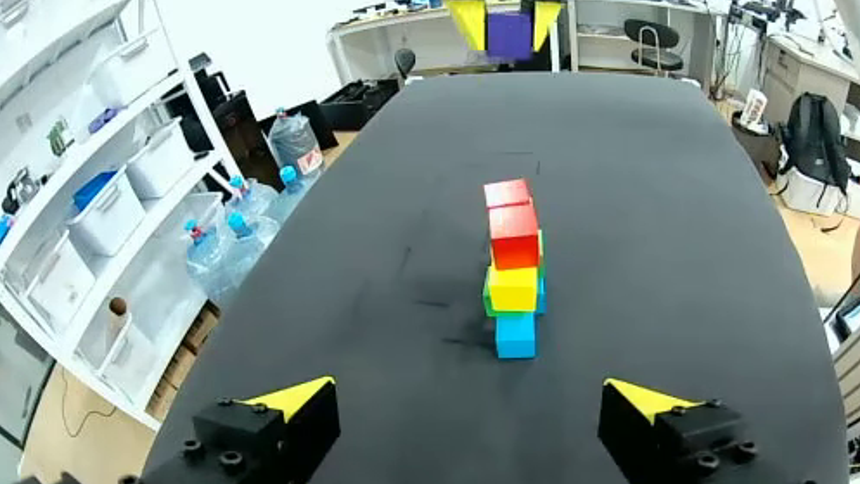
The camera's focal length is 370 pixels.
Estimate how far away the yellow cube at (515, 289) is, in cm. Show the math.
True size ≈ 3.3 cm
Edges: (488, 289), (537, 289)
Size in pixels = 537 − 488 = 49 px
Depth = focal length × true size / size in pixels = 370 × 3.3 / 49 = 24.9 cm
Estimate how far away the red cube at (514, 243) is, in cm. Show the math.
True size ≈ 4.1 cm
Edges: (512, 206), (516, 269)
Size in pixels = √((516 − 512)² + (269 − 206)²) = 63 px
Depth = focal length × true size / size in pixels = 370 × 4.1 / 63 = 24.1 cm
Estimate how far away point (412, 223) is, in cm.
43.3
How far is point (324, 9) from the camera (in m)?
2.340
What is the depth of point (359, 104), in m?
2.243
